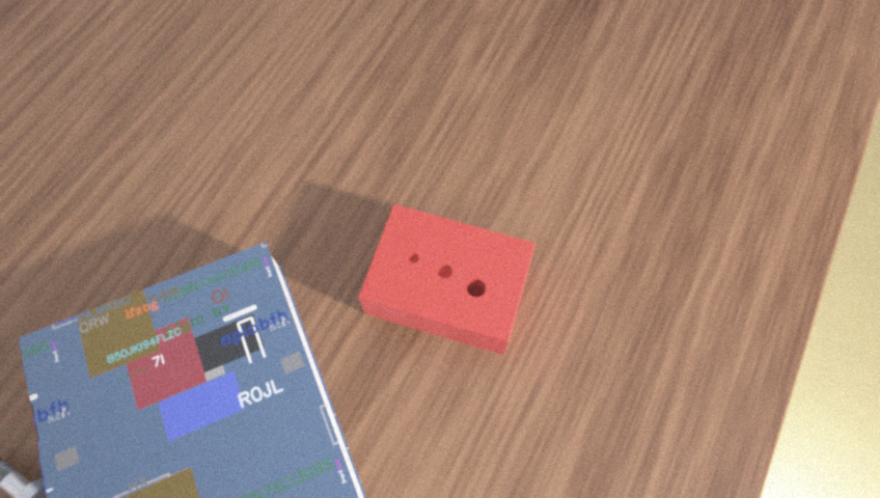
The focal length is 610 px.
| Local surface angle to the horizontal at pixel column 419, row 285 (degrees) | 0 degrees |
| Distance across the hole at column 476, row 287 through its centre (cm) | 1 centimeter |
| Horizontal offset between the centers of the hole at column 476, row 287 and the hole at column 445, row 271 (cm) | 2 centimeters |
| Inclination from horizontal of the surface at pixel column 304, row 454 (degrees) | 0 degrees |
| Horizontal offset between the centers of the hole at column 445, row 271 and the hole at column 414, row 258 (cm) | 2 centimeters |
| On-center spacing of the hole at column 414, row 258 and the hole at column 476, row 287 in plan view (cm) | 4 centimeters |
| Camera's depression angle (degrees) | 67 degrees |
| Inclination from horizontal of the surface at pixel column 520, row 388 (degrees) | 0 degrees |
